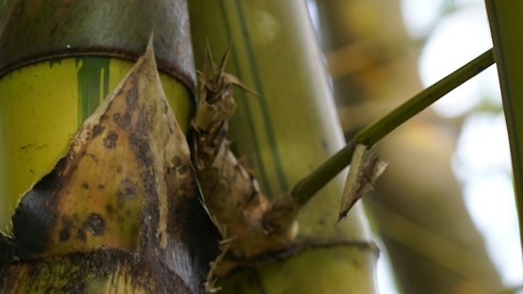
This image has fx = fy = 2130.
**Question:** Can the hand, opened 2.6 inches, get around the tan dried leaf sheath at (235,184)?
A: No
B: Yes
**Answer:** B

